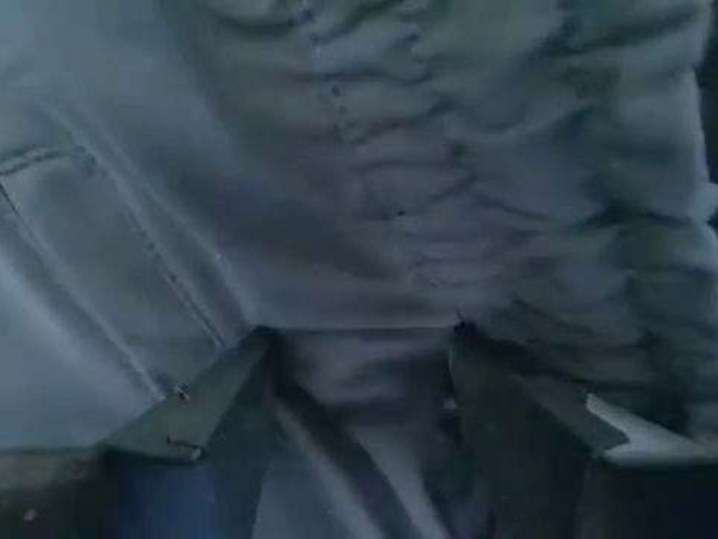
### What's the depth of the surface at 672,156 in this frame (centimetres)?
7.9 cm

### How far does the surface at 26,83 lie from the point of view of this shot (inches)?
3.5 in

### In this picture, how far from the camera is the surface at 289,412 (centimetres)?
10.0 cm

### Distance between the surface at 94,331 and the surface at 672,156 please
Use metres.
0.113 m

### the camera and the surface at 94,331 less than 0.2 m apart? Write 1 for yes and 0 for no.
1

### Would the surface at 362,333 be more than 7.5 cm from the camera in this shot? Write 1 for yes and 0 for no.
1

